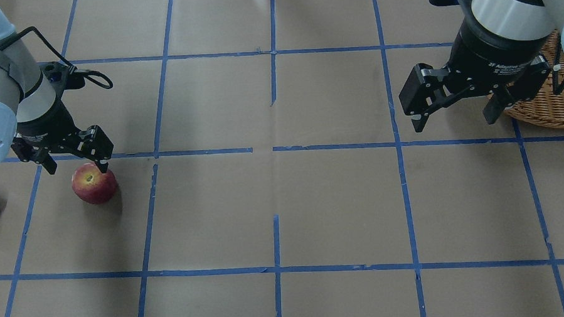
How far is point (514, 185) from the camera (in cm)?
83.0
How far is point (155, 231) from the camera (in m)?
0.829
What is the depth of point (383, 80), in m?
0.940
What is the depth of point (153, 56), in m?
0.998
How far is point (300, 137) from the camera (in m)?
0.893
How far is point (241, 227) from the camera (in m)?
0.824
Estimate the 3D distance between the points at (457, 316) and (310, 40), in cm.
62.8
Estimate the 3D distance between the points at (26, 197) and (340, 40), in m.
0.738
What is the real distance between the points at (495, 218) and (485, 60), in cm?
48.8
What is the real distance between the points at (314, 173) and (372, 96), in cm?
21.5
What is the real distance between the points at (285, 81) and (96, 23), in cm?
48.3
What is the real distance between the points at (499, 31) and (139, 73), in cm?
77.7
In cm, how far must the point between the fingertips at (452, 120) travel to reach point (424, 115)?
6.1
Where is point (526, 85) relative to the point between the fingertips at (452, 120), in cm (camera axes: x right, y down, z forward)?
5.8, -3.5, -6.1
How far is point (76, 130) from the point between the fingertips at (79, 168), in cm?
10.8
